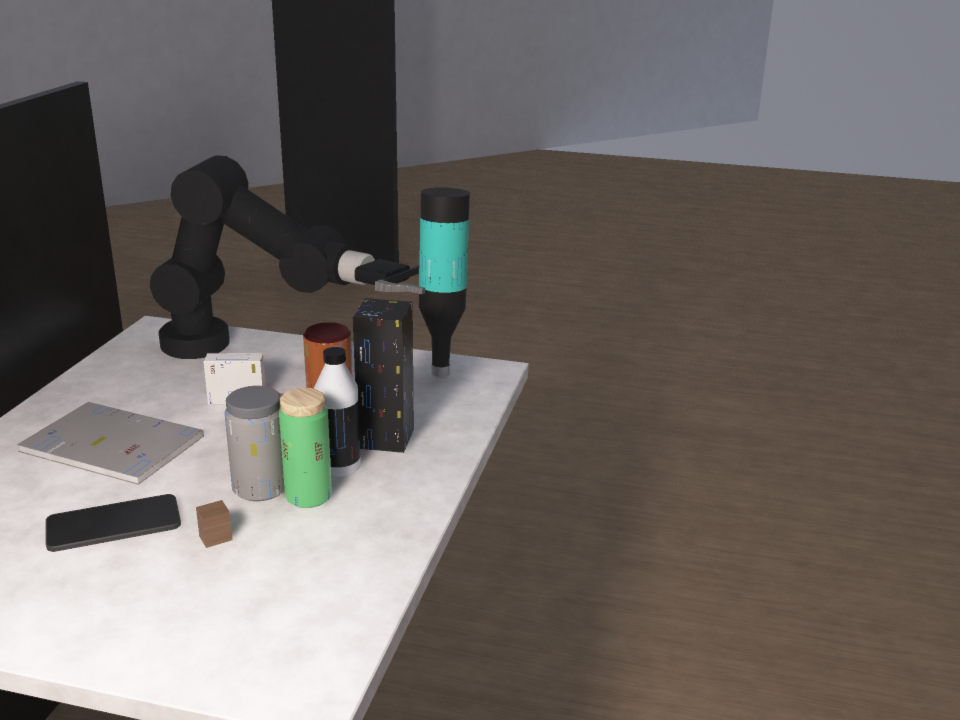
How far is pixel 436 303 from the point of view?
5.342 feet

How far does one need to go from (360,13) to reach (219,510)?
106.47 inches

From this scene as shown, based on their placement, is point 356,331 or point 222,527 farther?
point 356,331

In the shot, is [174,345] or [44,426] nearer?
[44,426]

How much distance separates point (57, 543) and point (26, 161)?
688mm

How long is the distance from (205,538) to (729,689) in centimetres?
115.2

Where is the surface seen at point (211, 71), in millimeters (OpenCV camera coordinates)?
(-1214, -1304, 4691)

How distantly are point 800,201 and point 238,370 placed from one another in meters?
3.928

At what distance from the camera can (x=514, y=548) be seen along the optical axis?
2377 millimetres

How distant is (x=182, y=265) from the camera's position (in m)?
1.703

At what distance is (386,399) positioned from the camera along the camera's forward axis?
4.789ft

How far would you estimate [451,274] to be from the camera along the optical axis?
1613 millimetres

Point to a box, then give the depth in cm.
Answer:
[384, 373], 144.3 cm

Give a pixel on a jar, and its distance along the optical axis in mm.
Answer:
[254,442], 1328 mm

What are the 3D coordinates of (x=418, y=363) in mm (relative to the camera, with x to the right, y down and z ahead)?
(-105, 6, 1764)

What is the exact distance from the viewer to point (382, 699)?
76.32 inches

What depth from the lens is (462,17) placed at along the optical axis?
523.2cm

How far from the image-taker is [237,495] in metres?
1.374
